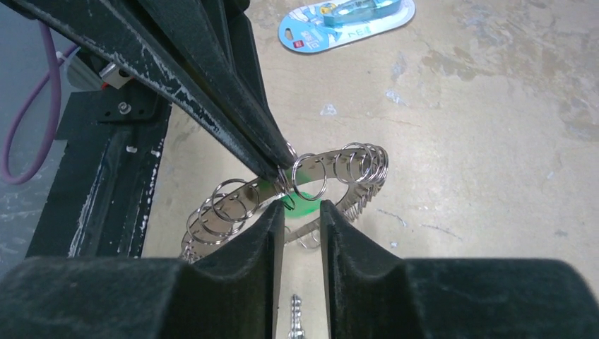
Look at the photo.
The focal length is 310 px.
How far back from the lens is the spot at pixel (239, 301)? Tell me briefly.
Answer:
The depth is 5.7 cm.
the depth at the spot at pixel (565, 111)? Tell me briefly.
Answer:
The depth is 29.6 cm.
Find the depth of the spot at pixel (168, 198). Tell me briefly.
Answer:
Its depth is about 30.4 cm.
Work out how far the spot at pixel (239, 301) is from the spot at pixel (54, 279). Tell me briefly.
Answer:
Close to 3.1 cm.
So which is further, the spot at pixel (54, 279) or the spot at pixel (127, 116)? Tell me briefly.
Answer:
Probably the spot at pixel (127, 116).
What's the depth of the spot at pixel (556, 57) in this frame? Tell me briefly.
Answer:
32.2 cm from the camera.
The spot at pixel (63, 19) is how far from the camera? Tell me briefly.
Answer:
Its depth is about 8.4 cm.
